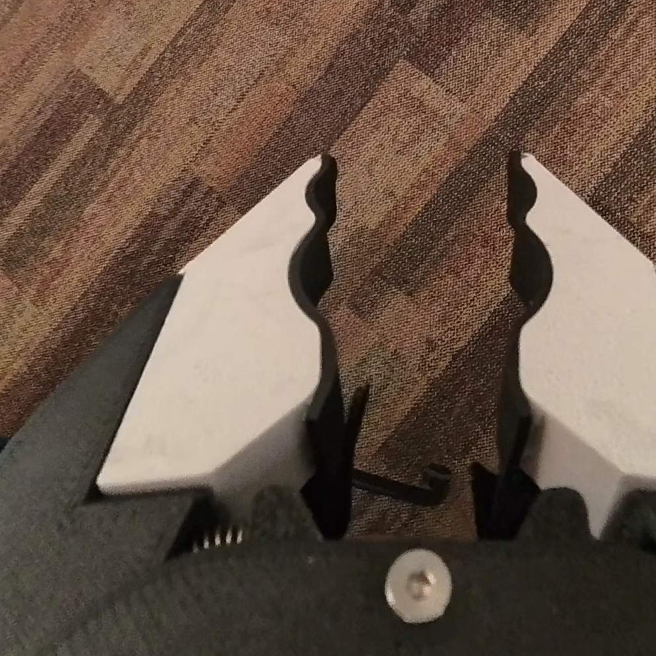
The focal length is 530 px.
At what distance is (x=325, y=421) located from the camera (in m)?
0.080

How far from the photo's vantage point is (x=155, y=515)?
69 mm

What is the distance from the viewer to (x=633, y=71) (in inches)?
36.17

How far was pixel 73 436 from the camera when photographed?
0.077m

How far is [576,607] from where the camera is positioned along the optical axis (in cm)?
5.1

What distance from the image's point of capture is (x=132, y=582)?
0.061 meters

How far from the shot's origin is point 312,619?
2.15 inches

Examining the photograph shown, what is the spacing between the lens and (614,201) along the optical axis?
960 mm

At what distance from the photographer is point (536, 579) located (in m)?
0.053
